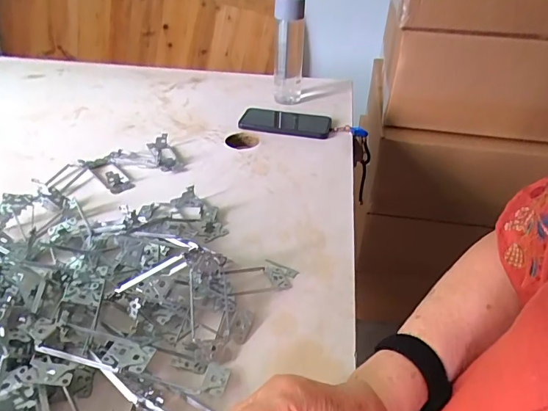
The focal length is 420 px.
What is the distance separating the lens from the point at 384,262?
120.0 centimetres

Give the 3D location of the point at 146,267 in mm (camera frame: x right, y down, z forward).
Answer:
(-136, 66, 444)

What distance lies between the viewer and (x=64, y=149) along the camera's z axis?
2.184 feet

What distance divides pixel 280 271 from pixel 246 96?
511mm

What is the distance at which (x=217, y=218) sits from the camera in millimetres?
545

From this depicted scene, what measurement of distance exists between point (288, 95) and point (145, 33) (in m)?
0.93

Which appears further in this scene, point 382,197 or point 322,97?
point 382,197

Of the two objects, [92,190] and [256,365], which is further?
[92,190]

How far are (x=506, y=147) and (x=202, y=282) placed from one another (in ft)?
2.45

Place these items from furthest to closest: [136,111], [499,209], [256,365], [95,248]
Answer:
[499,209]
[136,111]
[95,248]
[256,365]

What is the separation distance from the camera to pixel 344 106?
93.1 cm

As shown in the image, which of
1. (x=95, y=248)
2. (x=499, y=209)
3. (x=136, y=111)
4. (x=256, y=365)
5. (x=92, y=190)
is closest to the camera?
(x=256, y=365)

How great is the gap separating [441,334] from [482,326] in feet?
0.11

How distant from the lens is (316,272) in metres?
0.48

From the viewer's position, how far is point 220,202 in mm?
571

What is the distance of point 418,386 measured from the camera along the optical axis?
1.017ft

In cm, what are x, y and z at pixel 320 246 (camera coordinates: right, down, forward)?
(5.7, 5.0, 51.2)

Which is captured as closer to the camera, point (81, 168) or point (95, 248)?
point (95, 248)

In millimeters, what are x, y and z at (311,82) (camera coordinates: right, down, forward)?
(82, -268, 908)

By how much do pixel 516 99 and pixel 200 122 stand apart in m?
0.63

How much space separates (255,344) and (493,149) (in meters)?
0.73

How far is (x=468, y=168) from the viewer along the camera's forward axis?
3.032ft

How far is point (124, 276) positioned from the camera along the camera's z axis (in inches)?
17.83
